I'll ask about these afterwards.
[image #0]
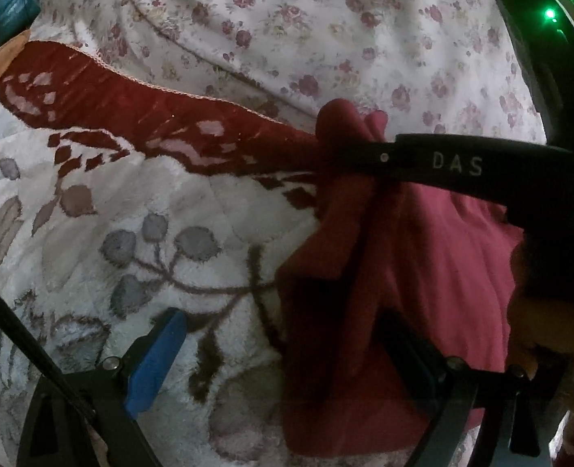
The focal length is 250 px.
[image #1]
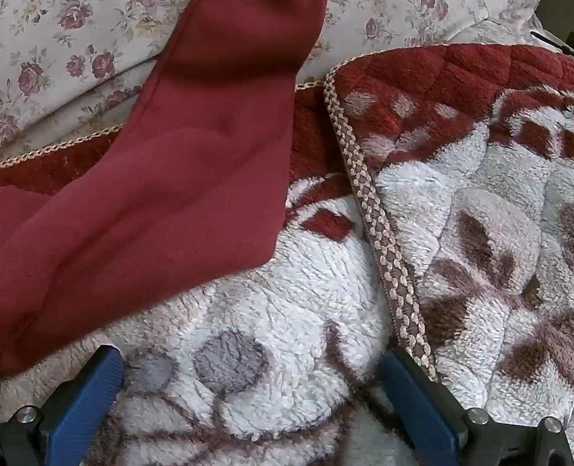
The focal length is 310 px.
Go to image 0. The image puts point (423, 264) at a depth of 14 centimetres.
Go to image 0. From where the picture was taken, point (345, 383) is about 10 centimetres away.
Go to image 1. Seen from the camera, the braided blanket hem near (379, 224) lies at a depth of 15 centimetres.
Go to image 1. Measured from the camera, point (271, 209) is 15 centimetres away.
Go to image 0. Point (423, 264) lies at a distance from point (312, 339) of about 8 centimetres.
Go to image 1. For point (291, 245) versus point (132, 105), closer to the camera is point (291, 245).
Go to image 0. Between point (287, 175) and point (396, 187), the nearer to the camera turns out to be point (396, 187).
